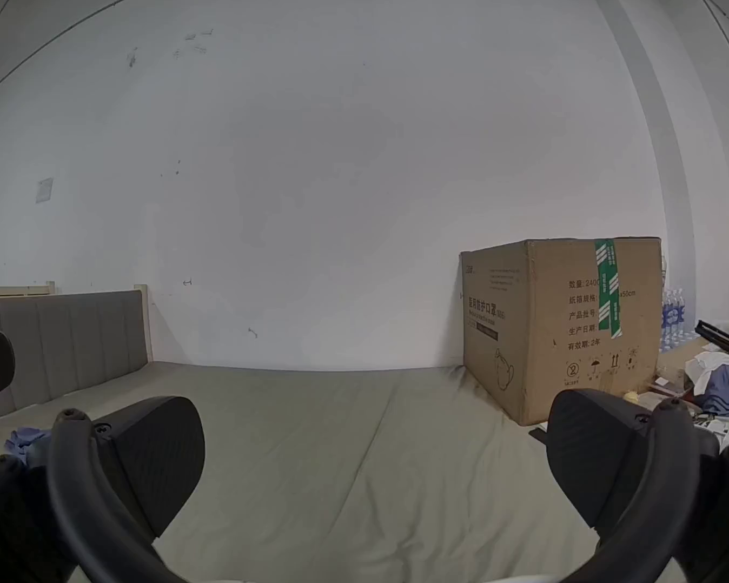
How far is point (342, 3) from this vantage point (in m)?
1.218

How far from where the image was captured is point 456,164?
1.281 m

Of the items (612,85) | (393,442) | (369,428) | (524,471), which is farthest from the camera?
(612,85)

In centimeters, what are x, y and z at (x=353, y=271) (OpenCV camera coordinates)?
(-4.8, -8.6, 131.4)

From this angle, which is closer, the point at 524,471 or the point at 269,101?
the point at 524,471

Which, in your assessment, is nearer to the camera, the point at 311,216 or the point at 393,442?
the point at 393,442

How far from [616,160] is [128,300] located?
2.680m

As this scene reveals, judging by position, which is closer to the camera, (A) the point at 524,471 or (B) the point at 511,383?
(A) the point at 524,471

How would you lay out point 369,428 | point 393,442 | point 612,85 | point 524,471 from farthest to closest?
point 612,85 → point 369,428 → point 393,442 → point 524,471

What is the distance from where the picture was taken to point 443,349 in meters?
1.333

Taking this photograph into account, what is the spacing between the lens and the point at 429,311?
132.4cm

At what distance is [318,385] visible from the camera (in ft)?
3.725

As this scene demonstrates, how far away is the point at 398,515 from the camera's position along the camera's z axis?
0.450m

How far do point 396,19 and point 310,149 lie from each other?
36.98 inches

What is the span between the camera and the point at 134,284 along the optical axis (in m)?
1.319

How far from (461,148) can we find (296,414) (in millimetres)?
1288

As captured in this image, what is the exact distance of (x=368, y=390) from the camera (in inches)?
42.66

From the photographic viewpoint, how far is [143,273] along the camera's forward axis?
1.316 meters

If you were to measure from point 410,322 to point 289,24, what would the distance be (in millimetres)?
1725

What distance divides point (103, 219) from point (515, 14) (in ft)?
9.045

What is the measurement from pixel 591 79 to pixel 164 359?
2.920 metres

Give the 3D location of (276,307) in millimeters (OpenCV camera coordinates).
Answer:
(-389, 78, 1324)

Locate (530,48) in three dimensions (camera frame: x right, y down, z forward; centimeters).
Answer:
(97.3, -137.5, 122.0)
